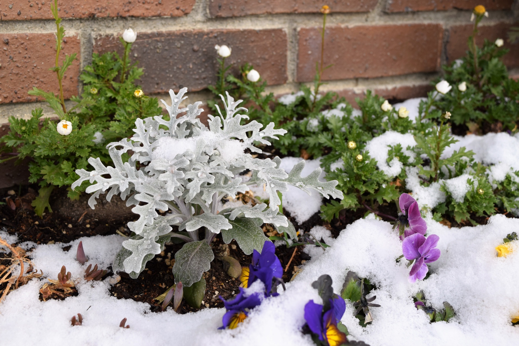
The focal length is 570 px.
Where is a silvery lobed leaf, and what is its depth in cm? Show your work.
Location: (312, 182)
Opposite edges: (289, 173), (342, 194)
Apparent size = √((342 - 289)² + (194 - 173)²) = 57 px
Real size ≈ 5.1 cm
Depth = focal length × real size / apparent size = 570 × 5.1 / 57 = 51.0 cm
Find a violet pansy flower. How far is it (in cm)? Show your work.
Location: (263, 269)
Opposite edges: (249, 286), (273, 243)
Apparent size = √((273 - 249)² + (286 - 243)²) = 49 px
Real size ≈ 3.7 cm
Depth = focal length × real size / apparent size = 570 × 3.7 / 49 = 43.0 cm
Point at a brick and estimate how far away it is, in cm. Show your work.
Location: (201, 55)
Opposite edges: (95, 51), (285, 54)
Apparent size = √((285 - 95)² + (54 - 51)²) = 190 px
Real size ≈ 21.8 cm
Depth = focal length × real size / apparent size = 570 × 21.8 / 190 = 65.4 cm
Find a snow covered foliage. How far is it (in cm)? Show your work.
Location: (194, 185)
Opposite edges: (89, 200), (319, 169)
Apparent size = √((319 - 89)² + (200 - 169)²) = 232 px
Real size ≈ 19.7 cm
Depth = focal length × real size / apparent size = 570 × 19.7 / 232 = 48.4 cm
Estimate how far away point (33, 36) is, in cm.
57.2
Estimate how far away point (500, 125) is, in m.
0.750
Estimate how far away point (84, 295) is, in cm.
48.6
